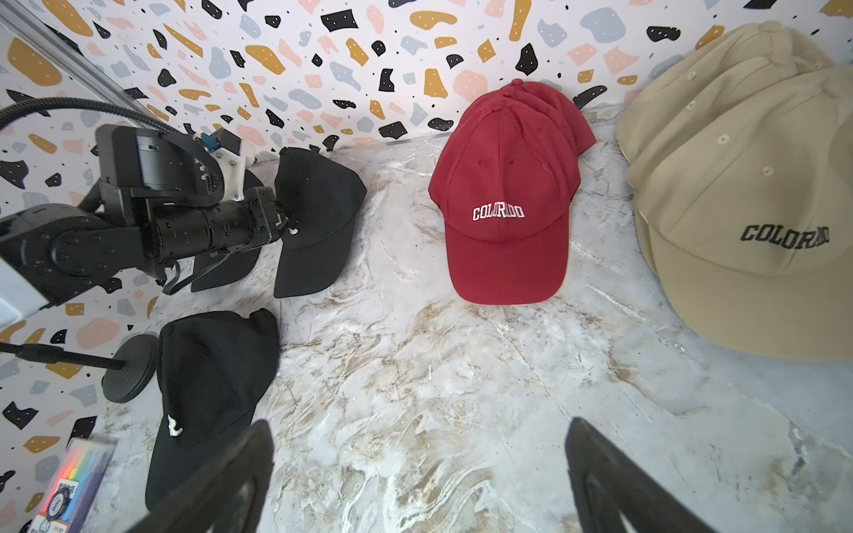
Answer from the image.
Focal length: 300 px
(1) To stop the red cap @ (504, 182) from being pushed sideways into the tan cap @ (744, 204), which side of the red cap @ (504, 182) should a stopper go on, left or right, as the camera sees it?
Solution: right
(2) Panning which way, right or left, would carry the tan cap @ (744, 204) out of view before it ever reaches the centre?
Solution: left
(3) Suppose you skip the tan cap @ (744, 204) except when it is nearer the camera than the black cap @ (321, 193). Do you skip the tan cap @ (744, 204)?
Solution: no
(4) In a mirrored copy of this image, which would be further left, the black cap @ (321, 193) or the red cap @ (504, 182)?
Solution: the red cap
